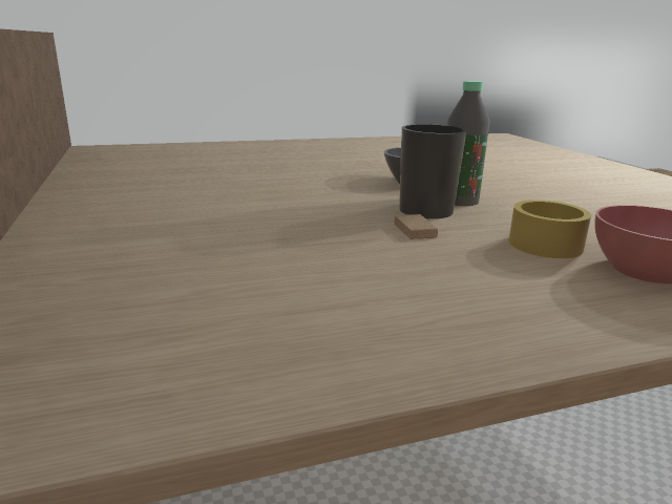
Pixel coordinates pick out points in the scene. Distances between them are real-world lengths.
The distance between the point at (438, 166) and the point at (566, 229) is 0.199 metres.
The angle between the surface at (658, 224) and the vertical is 16°.
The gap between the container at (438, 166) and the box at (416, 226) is 0.023 metres.
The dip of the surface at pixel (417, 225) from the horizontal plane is 2°.
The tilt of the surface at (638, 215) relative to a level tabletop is 80°.
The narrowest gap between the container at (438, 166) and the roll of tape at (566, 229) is 0.104 metres.
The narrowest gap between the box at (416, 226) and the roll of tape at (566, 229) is 0.094 metres.
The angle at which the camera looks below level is 22°.
